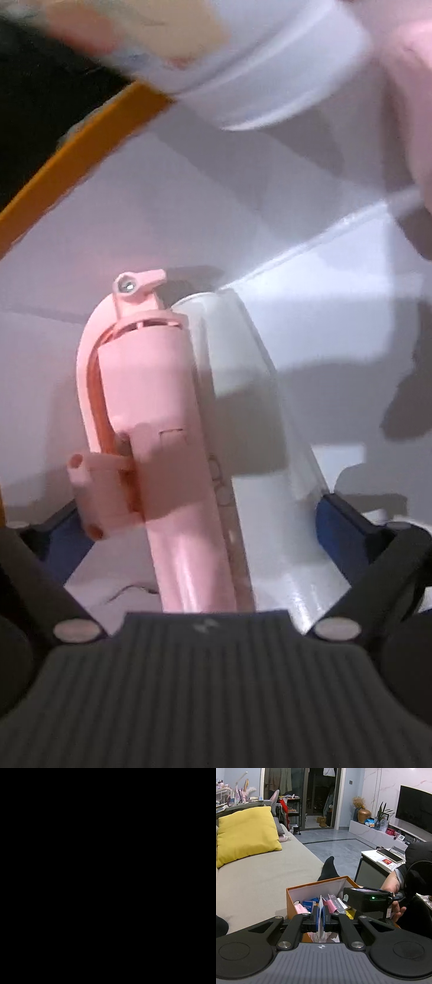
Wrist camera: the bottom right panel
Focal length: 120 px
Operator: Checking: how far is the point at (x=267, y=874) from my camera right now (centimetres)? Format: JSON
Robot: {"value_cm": 53.1}
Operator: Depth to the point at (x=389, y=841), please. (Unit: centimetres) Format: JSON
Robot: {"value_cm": 194.3}
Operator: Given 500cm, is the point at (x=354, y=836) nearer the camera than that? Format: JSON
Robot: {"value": true}
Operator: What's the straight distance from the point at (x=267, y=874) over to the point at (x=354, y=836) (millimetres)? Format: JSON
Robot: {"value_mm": 2348}
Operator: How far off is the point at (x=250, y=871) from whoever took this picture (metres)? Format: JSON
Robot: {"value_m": 0.538}
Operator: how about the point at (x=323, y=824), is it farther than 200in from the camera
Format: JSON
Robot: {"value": false}
